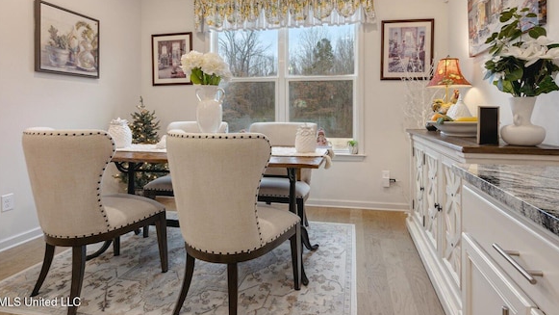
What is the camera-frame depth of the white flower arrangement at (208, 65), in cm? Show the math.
Edges: (180, 67), (229, 67)
Physical span parallel to the image plane ≈ 32.9 cm
Span in pixels = 229 - 180 = 49 px
Focal length ≈ 300 px
Depth = focal length · physical span / span in pixels = 300 · 32.9 / 49 = 201.4 cm
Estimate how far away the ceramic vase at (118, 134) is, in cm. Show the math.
Edges: (119, 117), (119, 148)
Physical span parallel to the image plane ≈ 24.8 cm
Span in pixels = 148 - 117 = 31 px
Depth = focal length · physical span / span in pixels = 300 · 24.8 / 31 = 240.0 cm
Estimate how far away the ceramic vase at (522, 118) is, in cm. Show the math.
Edges: (522, 96), (522, 146)
Physical span parallel to the image plane ≈ 23.0 cm
Span in pixels = 146 - 96 = 50 px
Depth = focal length · physical span / span in pixels = 300 · 23.0 / 50 = 138.0 cm
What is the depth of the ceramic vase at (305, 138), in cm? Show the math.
Edges: (306, 124), (306, 153)
Physical span parallel to the image plane ≈ 19.6 cm
Span in pixels = 153 - 124 = 29 px
Depth = focal length · physical span / span in pixels = 300 · 19.6 / 29 = 202.8 cm
